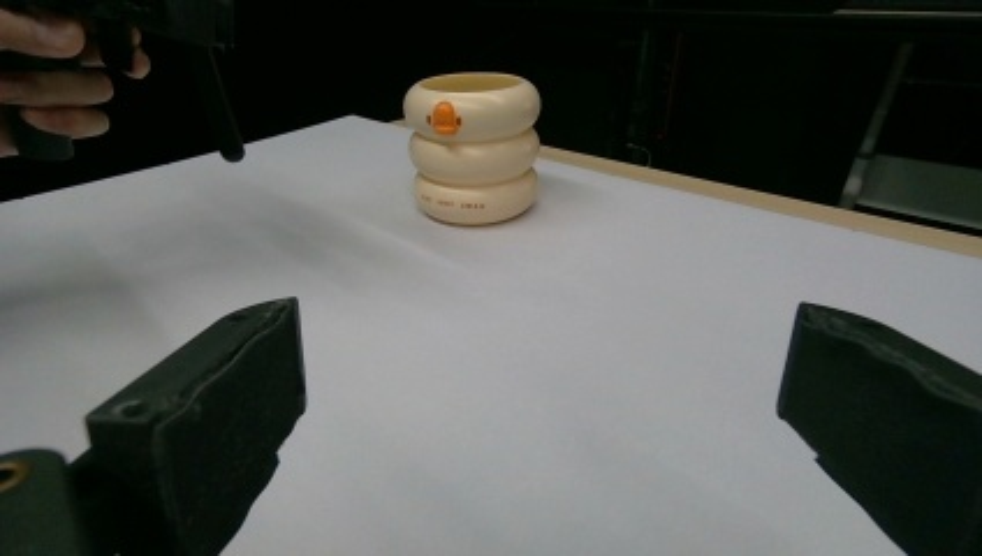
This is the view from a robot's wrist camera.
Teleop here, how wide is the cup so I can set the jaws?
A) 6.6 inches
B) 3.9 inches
B

